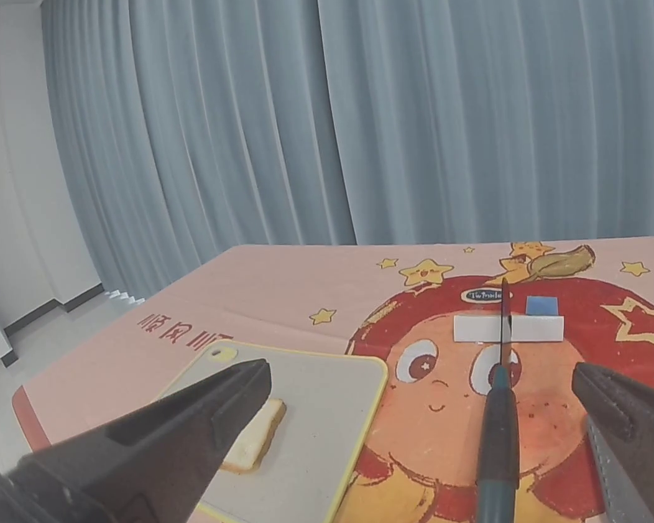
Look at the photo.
### The knife at pixel column 497, row 453 — depth?
In camera coordinates, the knife at pixel column 497, row 453 has a depth of 0.155 metres.

### When you look at this photo, can you tell me which of the two, the spot at pixel column 166, row 257 or the spot at pixel column 367, row 60, is positioned farther away from the camera that took it?
In terms of distance to the camera, between the spot at pixel column 166, row 257 and the spot at pixel column 367, row 60 the larger belongs to the spot at pixel column 166, row 257.

### The spot at pixel column 486, row 69 or the spot at pixel column 191, row 192, which one's closer?
For the spot at pixel column 191, row 192 versus the spot at pixel column 486, row 69, closer to the camera is the spot at pixel column 486, row 69.

